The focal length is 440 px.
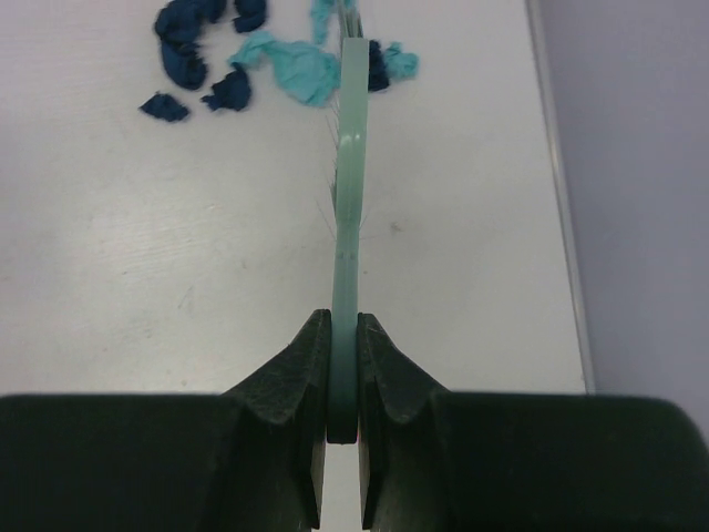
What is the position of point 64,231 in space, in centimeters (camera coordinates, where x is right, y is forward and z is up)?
(-23.7, 35.5, 2.7)

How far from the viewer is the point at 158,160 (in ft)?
1.21

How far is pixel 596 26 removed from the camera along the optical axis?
0.42 metres

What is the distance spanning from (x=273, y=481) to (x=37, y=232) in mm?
396

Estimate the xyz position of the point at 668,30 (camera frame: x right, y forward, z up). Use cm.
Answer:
(26.1, 35.7, 19.3)

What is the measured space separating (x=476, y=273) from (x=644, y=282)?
170 millimetres

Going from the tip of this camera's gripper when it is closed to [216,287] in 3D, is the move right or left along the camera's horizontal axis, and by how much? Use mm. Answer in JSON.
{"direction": "left", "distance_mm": 117}

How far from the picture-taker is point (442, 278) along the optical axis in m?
0.43

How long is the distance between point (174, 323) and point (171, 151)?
14.8cm

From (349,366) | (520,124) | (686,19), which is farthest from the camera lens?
(520,124)

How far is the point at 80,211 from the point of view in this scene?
1.172 feet

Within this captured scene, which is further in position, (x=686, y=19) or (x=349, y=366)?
(x=686, y=19)

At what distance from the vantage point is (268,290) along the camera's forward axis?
0.40 metres

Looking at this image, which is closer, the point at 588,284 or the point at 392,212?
the point at 392,212

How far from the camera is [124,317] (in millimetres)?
370

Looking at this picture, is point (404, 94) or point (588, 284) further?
point (588, 284)

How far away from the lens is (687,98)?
0.35 m

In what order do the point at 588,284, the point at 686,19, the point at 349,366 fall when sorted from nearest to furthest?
the point at 349,366 → the point at 686,19 → the point at 588,284

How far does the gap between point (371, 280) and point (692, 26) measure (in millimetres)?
330

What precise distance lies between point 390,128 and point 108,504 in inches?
16.29

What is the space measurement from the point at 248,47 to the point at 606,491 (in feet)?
1.31

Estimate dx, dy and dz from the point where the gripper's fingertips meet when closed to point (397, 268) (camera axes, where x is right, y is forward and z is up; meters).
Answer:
(0.046, 0.273, 0.015)

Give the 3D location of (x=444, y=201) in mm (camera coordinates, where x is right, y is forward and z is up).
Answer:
(91, 430, 62)

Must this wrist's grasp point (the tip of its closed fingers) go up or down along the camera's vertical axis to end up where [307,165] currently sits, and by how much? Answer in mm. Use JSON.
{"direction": "up", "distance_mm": 109}

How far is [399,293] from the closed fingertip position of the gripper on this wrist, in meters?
0.28

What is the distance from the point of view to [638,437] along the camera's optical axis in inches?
1.27

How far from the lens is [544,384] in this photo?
0.47 metres
